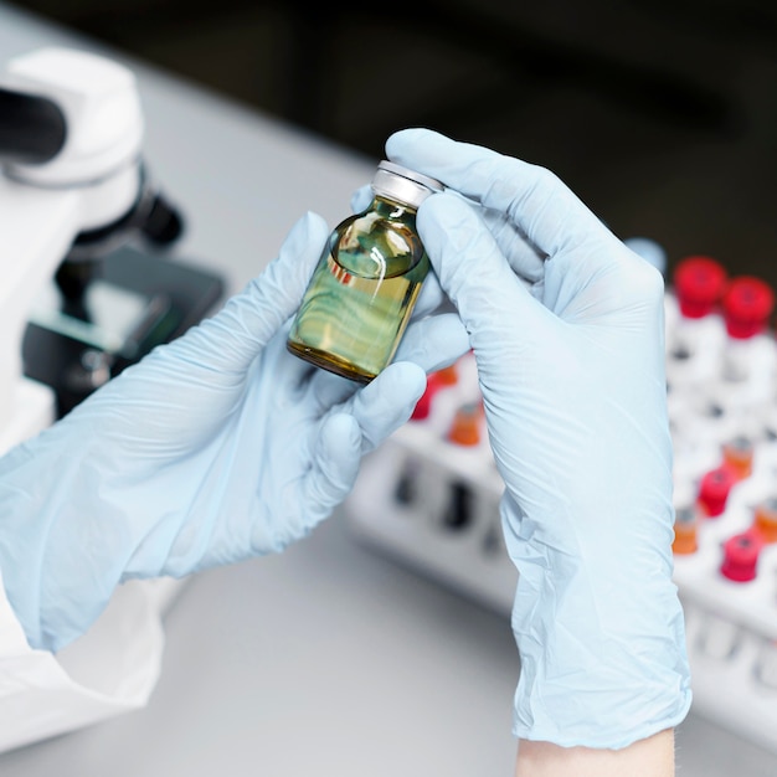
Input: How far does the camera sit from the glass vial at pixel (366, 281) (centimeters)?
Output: I'd say 47.0 centimeters.
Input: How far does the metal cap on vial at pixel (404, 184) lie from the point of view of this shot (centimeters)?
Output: 47.0 centimeters from the camera.
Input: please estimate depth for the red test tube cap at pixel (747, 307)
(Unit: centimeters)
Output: Roughly 59.0 centimeters.
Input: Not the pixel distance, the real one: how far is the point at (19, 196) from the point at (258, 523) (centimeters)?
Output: roughly 13.9 centimeters
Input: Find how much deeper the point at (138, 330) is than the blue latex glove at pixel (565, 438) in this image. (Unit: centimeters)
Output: The point at (138, 330) sits 13.8 centimeters further back.
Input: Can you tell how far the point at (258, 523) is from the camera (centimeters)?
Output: The camera is 51.0 centimeters from the point at (258, 523).
